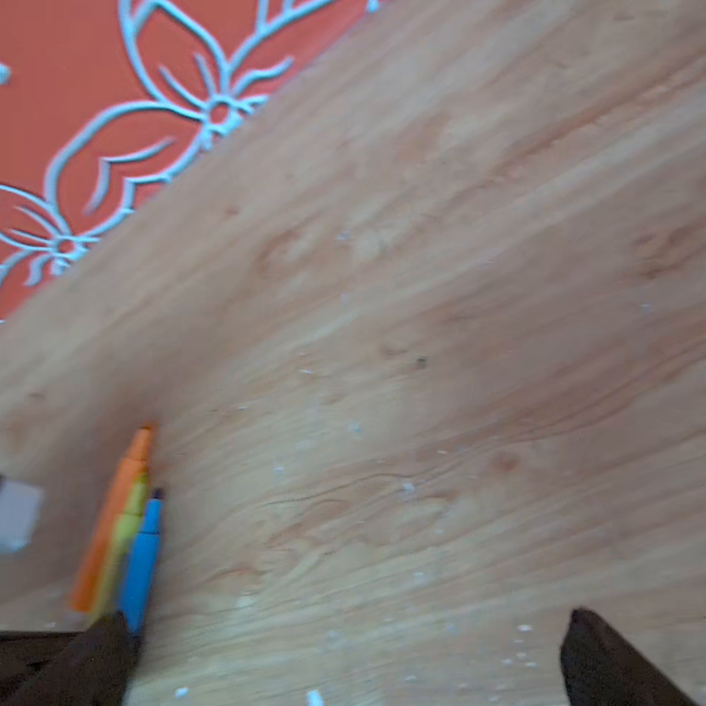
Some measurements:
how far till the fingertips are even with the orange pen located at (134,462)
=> roughly 20.1 cm
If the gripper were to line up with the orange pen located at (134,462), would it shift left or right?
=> left
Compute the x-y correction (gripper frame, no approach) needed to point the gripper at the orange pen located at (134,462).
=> left 14.2 cm, down 11.4 cm
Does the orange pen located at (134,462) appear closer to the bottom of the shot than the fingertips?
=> no
